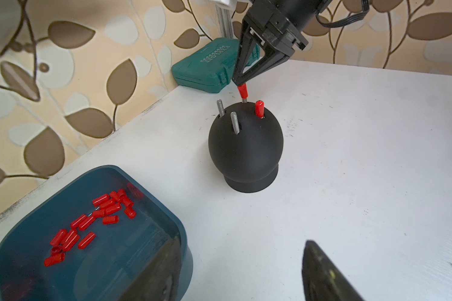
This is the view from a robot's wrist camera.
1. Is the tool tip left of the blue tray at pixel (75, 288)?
No
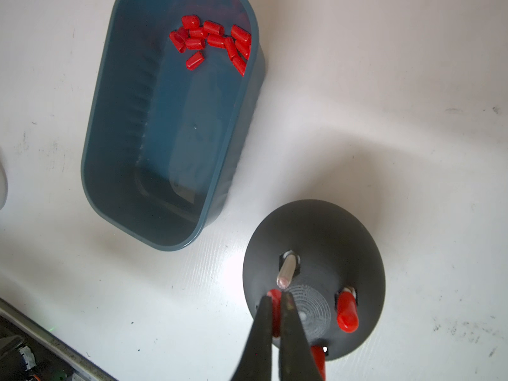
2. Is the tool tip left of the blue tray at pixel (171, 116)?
No
